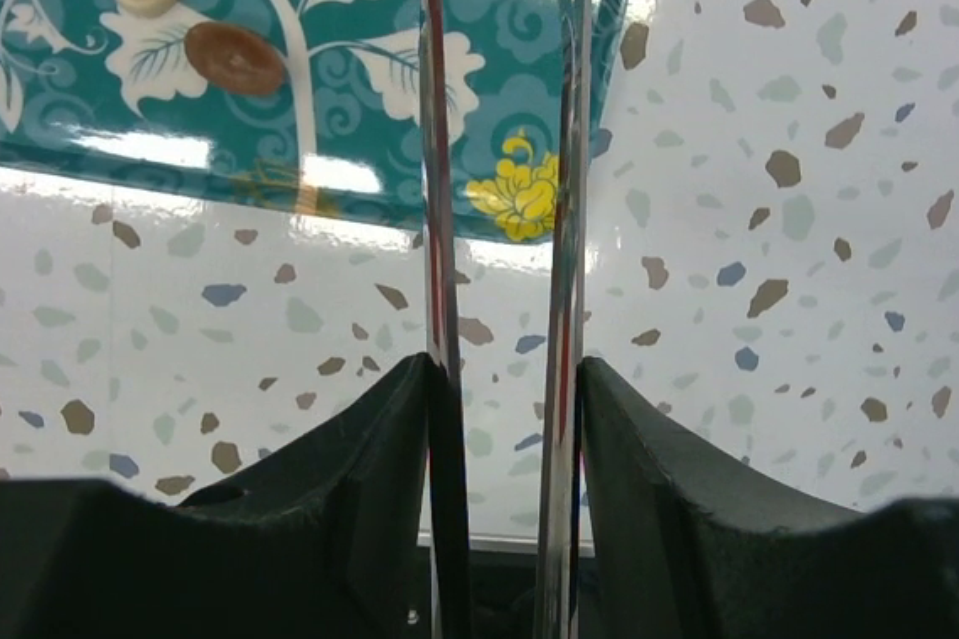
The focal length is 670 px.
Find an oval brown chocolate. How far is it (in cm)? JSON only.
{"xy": [230, 56], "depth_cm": 25.3}
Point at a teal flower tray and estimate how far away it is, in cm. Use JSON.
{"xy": [76, 88], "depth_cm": 26.7}
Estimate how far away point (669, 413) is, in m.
0.366
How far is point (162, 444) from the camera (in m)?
0.330
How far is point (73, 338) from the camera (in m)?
0.305
